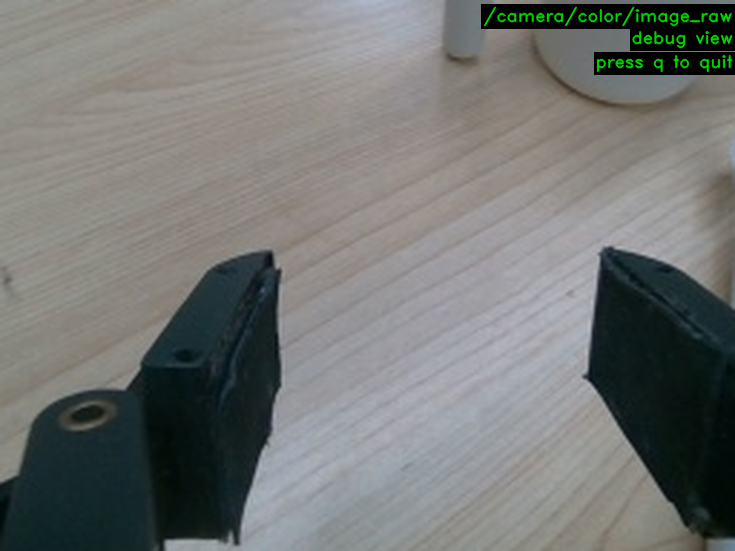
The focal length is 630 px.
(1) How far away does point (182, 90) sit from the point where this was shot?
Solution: ~0.251 m
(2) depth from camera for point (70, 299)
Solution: ~0.207 m
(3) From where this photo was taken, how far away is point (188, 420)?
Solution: ~0.071 m
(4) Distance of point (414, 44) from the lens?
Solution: ~0.264 m
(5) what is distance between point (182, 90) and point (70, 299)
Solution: ~0.097 m
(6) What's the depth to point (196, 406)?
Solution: ~0.071 m
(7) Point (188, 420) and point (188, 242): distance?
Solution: ~0.155 m
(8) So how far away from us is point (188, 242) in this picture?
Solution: ~0.217 m
